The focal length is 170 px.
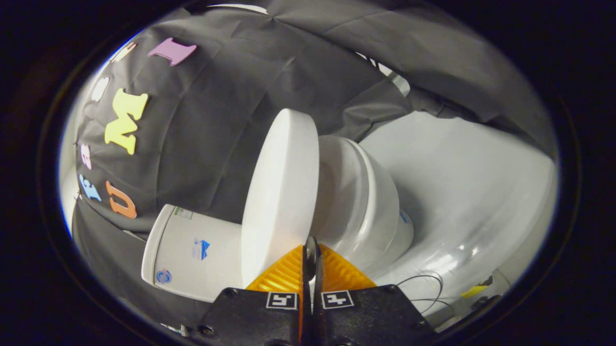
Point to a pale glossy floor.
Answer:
[473, 187]

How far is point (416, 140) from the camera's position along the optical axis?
0.642m

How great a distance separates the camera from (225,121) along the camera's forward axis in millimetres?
771

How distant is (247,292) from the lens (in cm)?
6.0

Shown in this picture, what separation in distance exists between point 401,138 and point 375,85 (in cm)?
36.1

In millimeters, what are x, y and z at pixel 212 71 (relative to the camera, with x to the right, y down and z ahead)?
(-478, -592, 579)

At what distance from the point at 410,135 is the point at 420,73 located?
0.416 m

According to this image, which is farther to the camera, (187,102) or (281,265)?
(187,102)

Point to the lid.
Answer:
(280,198)

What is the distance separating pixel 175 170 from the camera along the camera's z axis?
764 millimetres

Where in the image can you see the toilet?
(368, 208)

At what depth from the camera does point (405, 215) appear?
1.672ft

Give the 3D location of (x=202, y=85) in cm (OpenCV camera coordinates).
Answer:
(-53.1, -51.7, 60.3)

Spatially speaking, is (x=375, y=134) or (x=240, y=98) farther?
(x=375, y=134)

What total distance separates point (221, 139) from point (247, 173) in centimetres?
29.3

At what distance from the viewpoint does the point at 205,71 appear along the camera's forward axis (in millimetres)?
559

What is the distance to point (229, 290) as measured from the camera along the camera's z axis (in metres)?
0.058

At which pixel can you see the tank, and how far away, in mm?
(193,249), 362 mm

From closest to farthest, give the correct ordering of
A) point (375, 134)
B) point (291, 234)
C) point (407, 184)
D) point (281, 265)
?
point (281, 265) < point (291, 234) < point (407, 184) < point (375, 134)

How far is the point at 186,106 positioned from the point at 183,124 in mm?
114

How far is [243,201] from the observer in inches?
43.00
